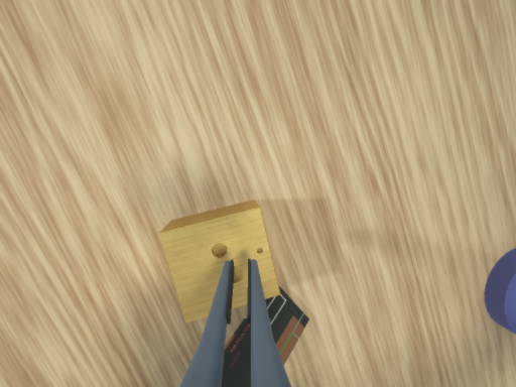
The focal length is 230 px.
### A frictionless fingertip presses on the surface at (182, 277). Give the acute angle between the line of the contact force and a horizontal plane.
90°

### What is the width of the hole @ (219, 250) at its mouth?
1.0 centimeters

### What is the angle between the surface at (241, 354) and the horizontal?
27°

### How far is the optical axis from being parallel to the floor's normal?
10°

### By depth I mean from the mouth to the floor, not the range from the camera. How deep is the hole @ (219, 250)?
0.7 centimeters

